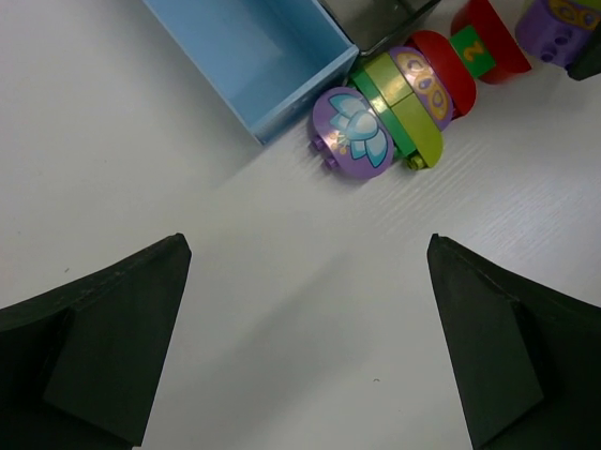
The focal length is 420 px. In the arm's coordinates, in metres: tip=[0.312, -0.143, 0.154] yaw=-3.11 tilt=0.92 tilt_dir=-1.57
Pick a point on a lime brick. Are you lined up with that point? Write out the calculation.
Lime brick: at (365, 86)
Spot straight below the gripper: (305, 230)
Gap right in the image ≈ 0.039 m
Gap up in the image ≈ 0.093 m
Image right, in the arm's axes = (cos(yaw), sin(yaw)) = (cos(-3.11), sin(-3.11)) = (-1.000, -0.032)
Image up, in the arm's axes = (-sin(yaw), cos(yaw)) = (0.032, -1.000)
Move = gap right * image right + gap up * image up = 0.039 * (-1.000, -0.032) + 0.093 * (0.032, -1.000) = (-0.036, -0.094) m
Target = tip + move = (0.312, -0.143) + (-0.036, -0.094) = (0.276, -0.237) m
Distance to move = sqrt((-0.036)^2 + (-0.094)^2) = 0.101 m
Lined up (within 0.02 m)? 0.101 >= 0.02, so no
